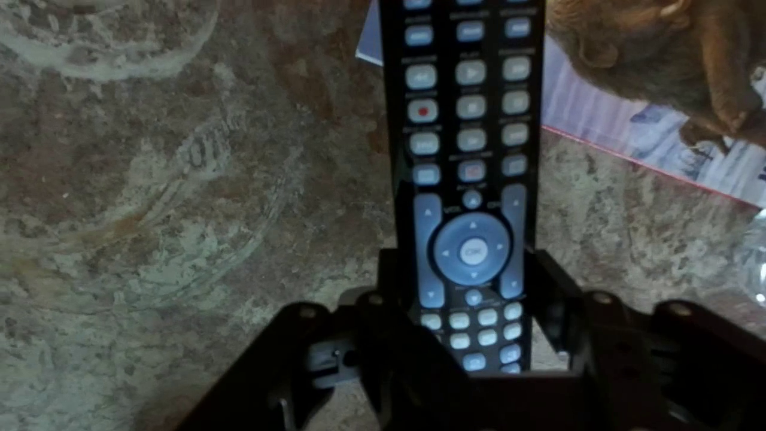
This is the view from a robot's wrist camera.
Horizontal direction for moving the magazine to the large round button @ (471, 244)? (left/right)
left
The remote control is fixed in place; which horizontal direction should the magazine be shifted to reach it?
left
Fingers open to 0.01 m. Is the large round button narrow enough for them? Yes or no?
no
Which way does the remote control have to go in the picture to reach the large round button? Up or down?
down
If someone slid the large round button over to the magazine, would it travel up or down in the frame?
up
